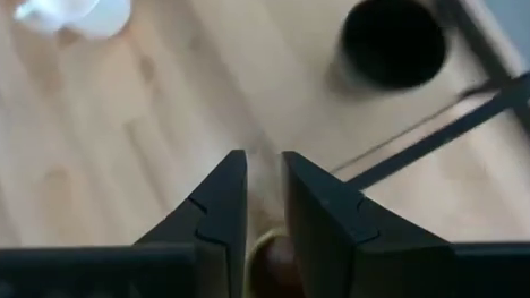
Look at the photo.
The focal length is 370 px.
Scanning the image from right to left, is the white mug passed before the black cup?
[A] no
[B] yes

A

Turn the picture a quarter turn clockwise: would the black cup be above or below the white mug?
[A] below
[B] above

A

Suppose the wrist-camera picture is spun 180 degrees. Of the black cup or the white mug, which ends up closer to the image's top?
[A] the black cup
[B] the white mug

A

